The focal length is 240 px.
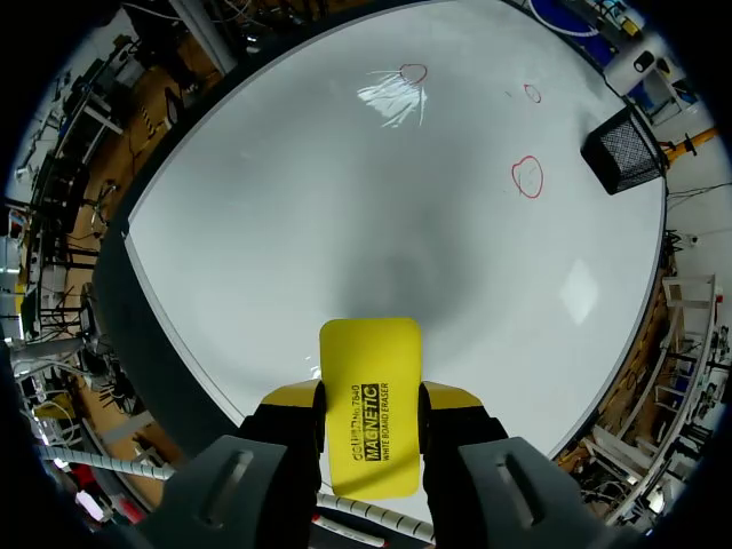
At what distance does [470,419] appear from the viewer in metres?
0.07

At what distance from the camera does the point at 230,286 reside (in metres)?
0.18

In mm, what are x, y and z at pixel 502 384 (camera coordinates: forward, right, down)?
(173, 114, 91)

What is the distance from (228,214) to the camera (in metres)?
0.18

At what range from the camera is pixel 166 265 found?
0.599ft

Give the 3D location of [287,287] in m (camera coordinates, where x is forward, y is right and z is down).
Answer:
(0.179, -0.065, 0.006)

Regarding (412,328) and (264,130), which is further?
(264,130)

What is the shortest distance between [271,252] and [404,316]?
115mm

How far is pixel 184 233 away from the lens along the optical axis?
183 millimetres

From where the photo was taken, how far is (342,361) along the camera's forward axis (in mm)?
102

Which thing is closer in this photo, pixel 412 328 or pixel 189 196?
pixel 412 328

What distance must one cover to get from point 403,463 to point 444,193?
185 mm

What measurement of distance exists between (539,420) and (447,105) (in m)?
0.33

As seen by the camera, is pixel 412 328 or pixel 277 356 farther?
pixel 277 356

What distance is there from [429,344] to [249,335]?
145 mm

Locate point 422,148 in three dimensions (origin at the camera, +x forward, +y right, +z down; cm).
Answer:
(18.0, 4.3, -11.2)

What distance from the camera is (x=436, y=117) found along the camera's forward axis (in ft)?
0.59

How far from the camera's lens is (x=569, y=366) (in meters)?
0.17

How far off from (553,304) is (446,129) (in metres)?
0.19

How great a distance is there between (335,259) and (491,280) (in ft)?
0.41

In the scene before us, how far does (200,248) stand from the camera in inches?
7.16
